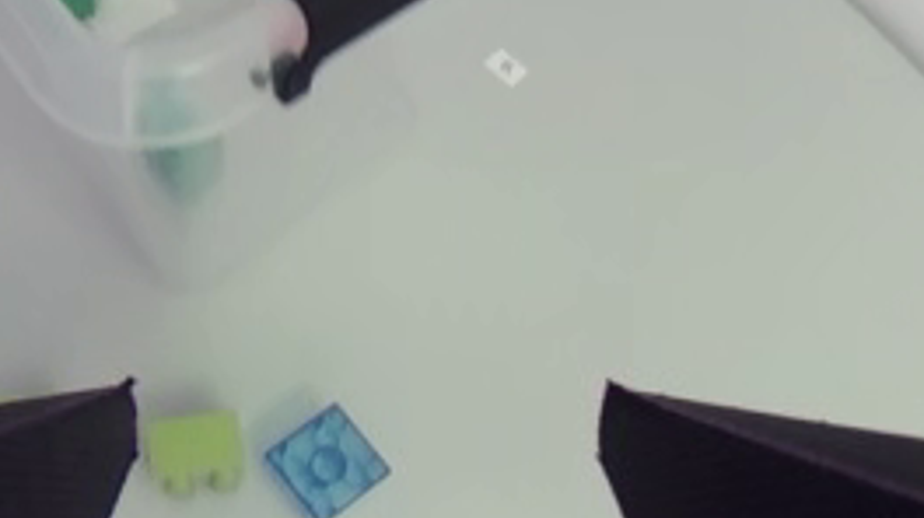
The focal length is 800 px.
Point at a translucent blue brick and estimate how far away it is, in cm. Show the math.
Pixel: (327, 463)
Opposite edges: (298, 427), (354, 499)
Apparent size = √((354 - 298)² + (499 - 427)²) = 91 px
Real size ≈ 3.2 cm
Distance = focal length × real size / apparent size = 800 × 3.2 / 91 = 28.1 cm
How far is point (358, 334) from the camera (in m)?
0.31
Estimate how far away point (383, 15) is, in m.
0.16
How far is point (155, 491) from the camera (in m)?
0.27
